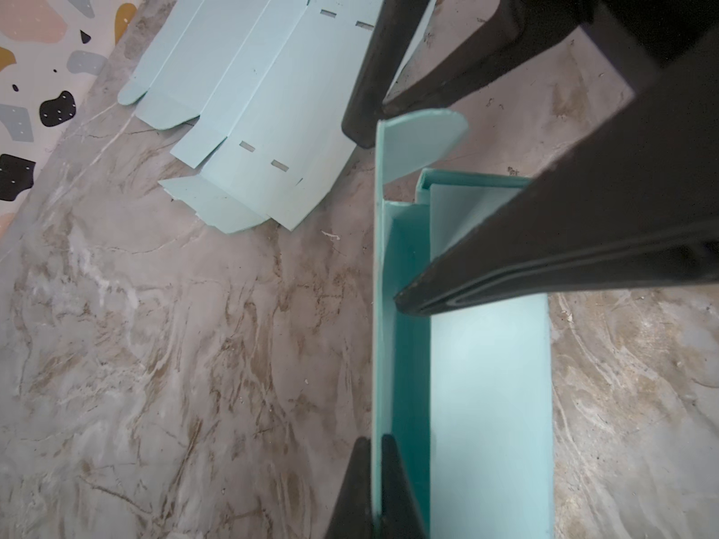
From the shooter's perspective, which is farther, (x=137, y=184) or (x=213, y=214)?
(x=137, y=184)

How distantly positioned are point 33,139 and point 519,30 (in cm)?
57.1

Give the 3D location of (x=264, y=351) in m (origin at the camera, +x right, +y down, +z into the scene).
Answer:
(-0.077, 0.063, 0.249)

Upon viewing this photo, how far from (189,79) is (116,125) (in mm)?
111

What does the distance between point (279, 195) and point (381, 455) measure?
0.762 feet

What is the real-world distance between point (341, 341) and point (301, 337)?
0.114ft

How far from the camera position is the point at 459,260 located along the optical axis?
2.44 inches

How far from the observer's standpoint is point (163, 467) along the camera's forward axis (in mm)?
255

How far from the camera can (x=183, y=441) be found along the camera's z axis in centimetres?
25.5

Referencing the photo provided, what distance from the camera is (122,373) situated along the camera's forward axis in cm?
29.1

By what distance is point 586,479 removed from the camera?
16.5 cm

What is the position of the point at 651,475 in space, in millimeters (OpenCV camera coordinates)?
(164, 107, 157)

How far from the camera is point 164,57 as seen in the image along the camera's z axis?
0.369 meters

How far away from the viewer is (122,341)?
0.982 feet

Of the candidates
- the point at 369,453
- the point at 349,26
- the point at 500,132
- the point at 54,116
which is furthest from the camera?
the point at 54,116

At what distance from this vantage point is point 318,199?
0.252 meters

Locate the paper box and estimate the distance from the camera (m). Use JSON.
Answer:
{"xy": [485, 373], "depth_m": 0.096}

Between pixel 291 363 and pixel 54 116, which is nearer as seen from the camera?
pixel 291 363
